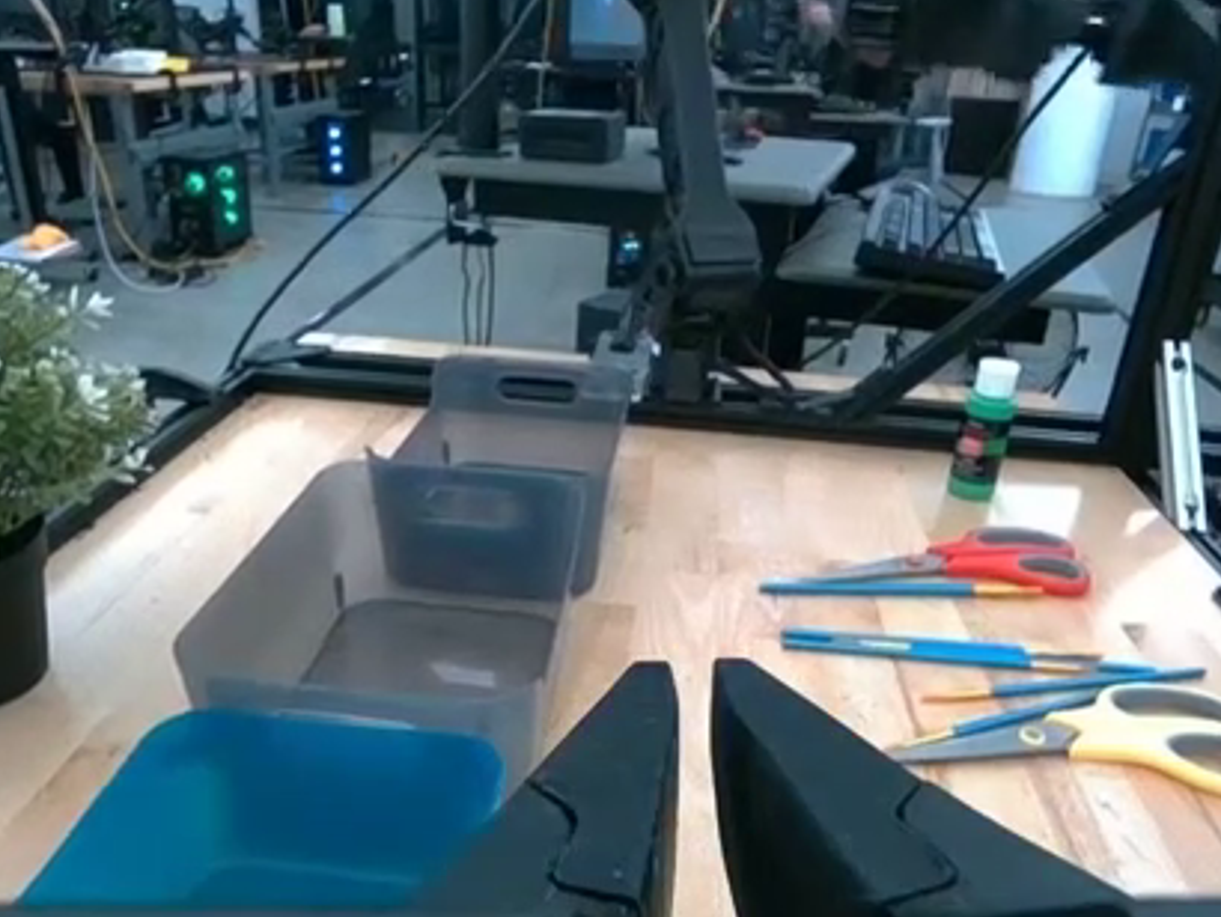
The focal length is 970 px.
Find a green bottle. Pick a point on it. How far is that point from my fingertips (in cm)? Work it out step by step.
Where the fingertips would meet: pixel (687, 690), depth ≈ 11.0 cm
Green bottle: pixel (996, 379), depth ≈ 67.1 cm
Ahead = object depth − fingertip depth = 67.1 − 11.0 = 56.1 cm
Right of the fingertips ≈ 26.8 cm
Down from the fingertips ≈ -11.8 cm
Distance = √(ahead² + right² + down²) = √(56.1² + 26.8² + (-11.8)²) = 63.3 cm
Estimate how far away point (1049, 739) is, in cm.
45.1
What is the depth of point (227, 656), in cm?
39.1
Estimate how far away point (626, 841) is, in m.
0.065
